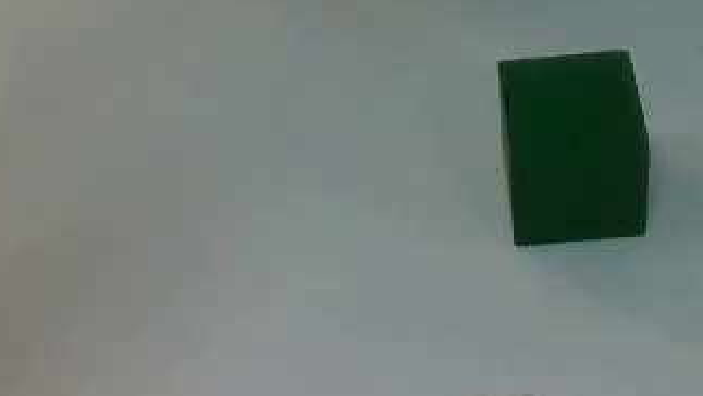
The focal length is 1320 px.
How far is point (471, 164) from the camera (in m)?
0.517
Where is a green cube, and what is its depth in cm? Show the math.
Pixel: (575, 120)
Endpoints: (568, 57), (584, 237)
Apparent size = √((584 - 568)² + (237 - 57)²) = 181 px
Real size ≈ 6.6 cm
Depth = focal length × real size / apparent size = 1320 × 6.6 / 181 = 48.1 cm
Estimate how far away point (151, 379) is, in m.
0.461
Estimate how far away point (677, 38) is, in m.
0.556
